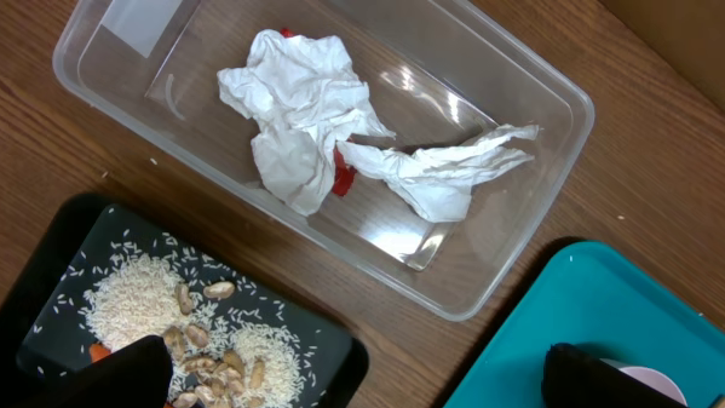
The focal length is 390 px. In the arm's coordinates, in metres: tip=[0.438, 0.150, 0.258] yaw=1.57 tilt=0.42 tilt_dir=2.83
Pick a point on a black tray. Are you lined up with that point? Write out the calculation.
Black tray: pixel (35, 365)
Where the gripper would land: (319, 243)
Error right in the image ≈ -0.239 m
Error up in the image ≈ -0.104 m
Image right, in the arm's axes = (cos(yaw), sin(yaw)) = (cos(1.57), sin(1.57)) = (0.001, 1.000)
Image up, in the arm's axes = (-sin(yaw), cos(yaw)) = (-1.000, 0.001)
Move = error right × image right + error up × image up = -0.239 × (0.001, 1.000) + (-0.104) × (-1.000, 0.001) = (0.104, -0.239) m
Goal = tip + move = (0.438, 0.150) + (0.104, -0.239) = (0.542, -0.089) m
Length of the move = √(0.104² + (-0.239)²) = 0.261 m
Lined up (within 0.02 m)? 0.261 ≥ 0.02, so no
